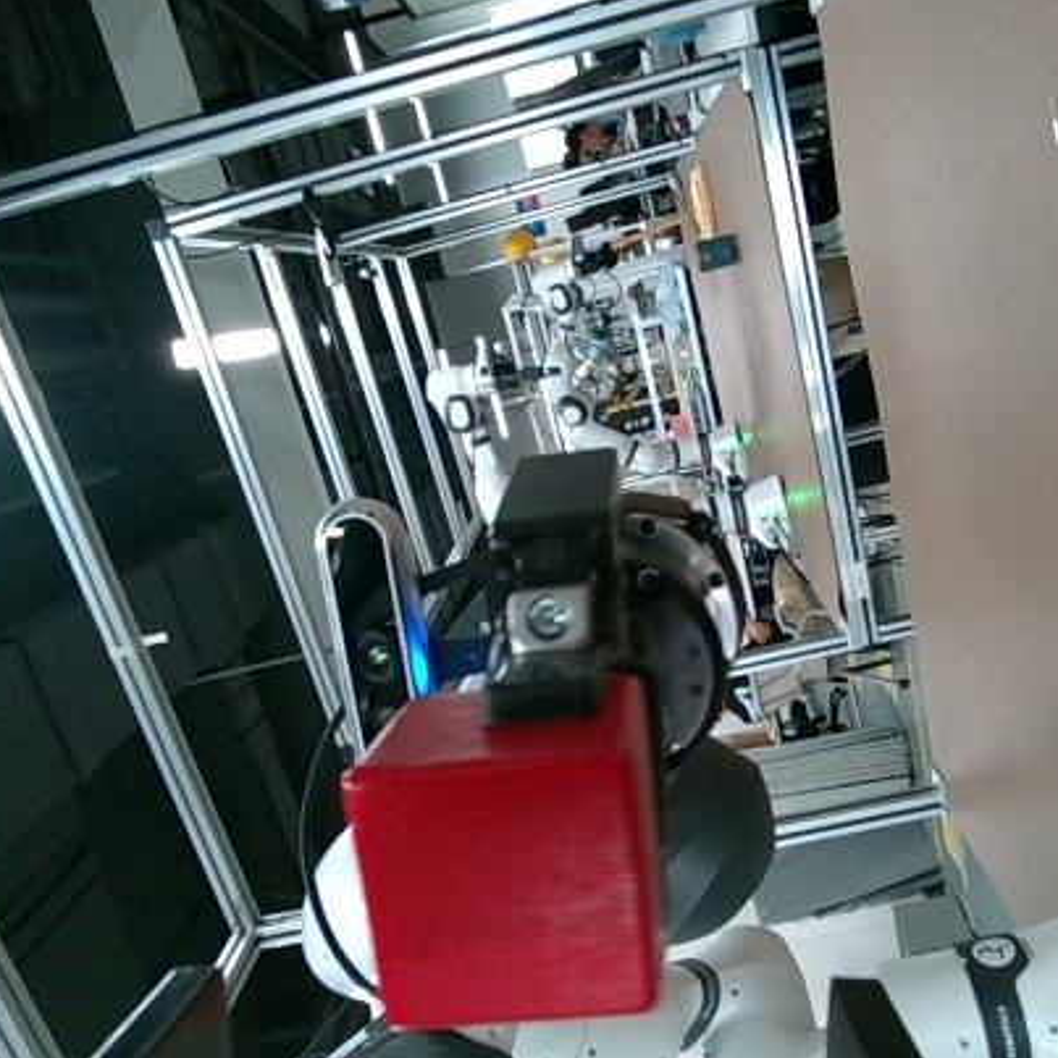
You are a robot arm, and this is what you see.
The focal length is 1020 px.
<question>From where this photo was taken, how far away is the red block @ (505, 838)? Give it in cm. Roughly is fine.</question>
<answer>approx. 21 cm</answer>
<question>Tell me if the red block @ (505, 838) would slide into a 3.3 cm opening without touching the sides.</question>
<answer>no</answer>
